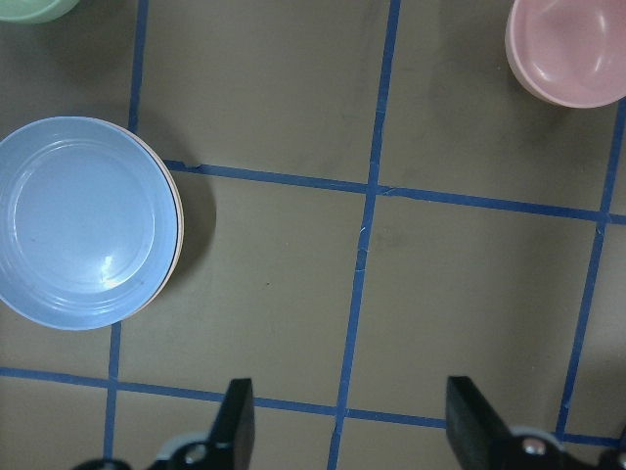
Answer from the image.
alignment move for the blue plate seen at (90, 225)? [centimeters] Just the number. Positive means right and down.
[-24.0, -3.4]
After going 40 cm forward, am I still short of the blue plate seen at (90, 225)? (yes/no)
no
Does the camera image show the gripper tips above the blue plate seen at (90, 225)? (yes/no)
no
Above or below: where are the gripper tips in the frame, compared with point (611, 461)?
above
